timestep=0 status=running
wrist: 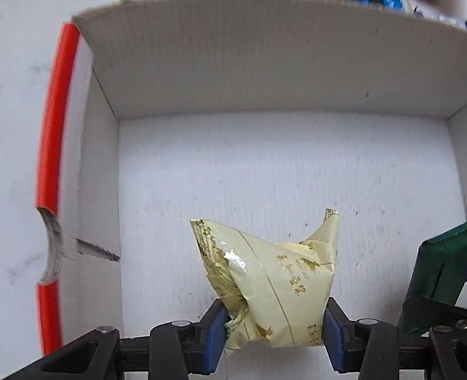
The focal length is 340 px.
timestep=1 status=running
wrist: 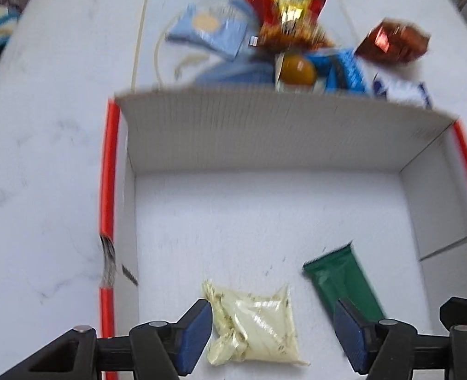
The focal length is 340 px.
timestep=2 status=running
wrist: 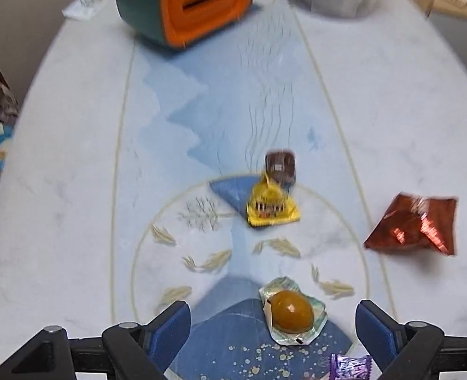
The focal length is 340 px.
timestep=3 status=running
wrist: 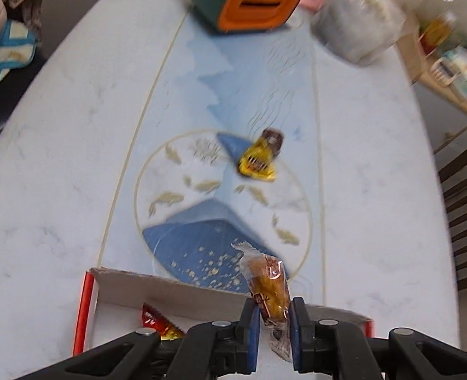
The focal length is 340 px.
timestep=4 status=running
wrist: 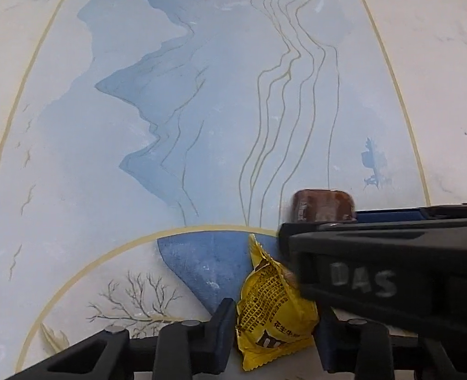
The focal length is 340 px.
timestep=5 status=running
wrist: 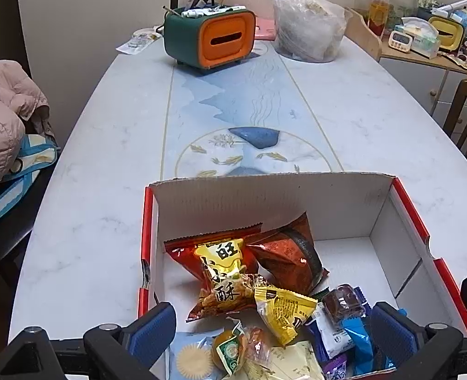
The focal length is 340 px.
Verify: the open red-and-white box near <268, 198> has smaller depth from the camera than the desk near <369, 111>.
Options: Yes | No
Yes
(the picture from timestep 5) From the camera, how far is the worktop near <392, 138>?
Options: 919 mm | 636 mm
636 mm
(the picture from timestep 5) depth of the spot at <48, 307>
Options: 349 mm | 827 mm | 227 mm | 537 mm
349 mm
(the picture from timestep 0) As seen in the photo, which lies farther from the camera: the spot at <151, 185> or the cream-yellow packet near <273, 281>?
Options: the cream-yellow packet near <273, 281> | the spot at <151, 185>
the spot at <151, 185>
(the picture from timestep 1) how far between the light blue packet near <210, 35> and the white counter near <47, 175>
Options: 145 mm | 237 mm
237 mm
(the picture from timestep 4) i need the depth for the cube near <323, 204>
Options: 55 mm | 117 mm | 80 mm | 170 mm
170 mm
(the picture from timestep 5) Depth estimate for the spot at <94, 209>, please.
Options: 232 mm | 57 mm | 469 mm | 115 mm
469 mm
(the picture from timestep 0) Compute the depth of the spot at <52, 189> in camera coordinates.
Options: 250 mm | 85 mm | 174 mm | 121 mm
121 mm
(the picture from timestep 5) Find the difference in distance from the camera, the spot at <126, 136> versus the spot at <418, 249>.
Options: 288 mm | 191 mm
288 mm
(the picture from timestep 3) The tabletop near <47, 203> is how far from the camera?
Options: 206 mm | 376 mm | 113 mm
376 mm
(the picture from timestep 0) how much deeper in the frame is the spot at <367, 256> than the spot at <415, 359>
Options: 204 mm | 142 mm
142 mm
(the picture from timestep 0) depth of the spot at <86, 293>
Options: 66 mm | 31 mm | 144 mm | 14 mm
144 mm
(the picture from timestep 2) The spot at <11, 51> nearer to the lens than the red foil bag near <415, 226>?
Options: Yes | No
No
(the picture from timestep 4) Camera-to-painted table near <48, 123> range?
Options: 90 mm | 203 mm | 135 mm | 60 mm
203 mm
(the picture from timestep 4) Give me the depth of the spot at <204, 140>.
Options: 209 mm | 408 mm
209 mm
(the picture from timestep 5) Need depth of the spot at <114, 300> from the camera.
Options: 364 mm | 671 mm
364 mm
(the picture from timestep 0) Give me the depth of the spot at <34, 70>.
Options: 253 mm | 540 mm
253 mm
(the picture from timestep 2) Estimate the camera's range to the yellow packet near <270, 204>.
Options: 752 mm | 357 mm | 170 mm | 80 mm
357 mm
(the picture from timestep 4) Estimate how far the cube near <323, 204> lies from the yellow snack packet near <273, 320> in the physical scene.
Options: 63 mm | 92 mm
63 mm
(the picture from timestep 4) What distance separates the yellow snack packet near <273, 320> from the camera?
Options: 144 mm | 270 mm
144 mm
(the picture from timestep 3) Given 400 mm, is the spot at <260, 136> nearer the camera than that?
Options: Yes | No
No
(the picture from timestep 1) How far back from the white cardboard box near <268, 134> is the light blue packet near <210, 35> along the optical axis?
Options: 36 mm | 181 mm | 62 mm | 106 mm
106 mm
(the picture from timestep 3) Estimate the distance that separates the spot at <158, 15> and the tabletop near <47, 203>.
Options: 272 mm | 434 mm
434 mm
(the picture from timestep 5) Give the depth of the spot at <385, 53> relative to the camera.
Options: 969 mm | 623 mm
969 mm
